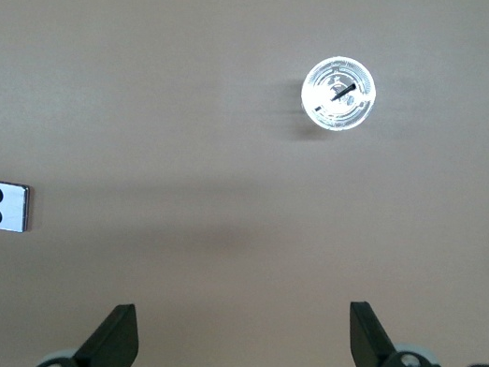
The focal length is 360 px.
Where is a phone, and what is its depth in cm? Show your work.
Pixel: (7, 207)
Edge pixels: (3, 230), (7, 182)
Apparent size = √((7 - 3)² + (230 - 182)²) = 48 px
True size ≈ 9.0 cm
Distance from the camera = focal length × true size / apparent size = 360 × 9.0 / 48 = 67.5 cm
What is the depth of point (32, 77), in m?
0.638
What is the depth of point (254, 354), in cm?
68.8
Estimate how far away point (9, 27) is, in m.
0.630
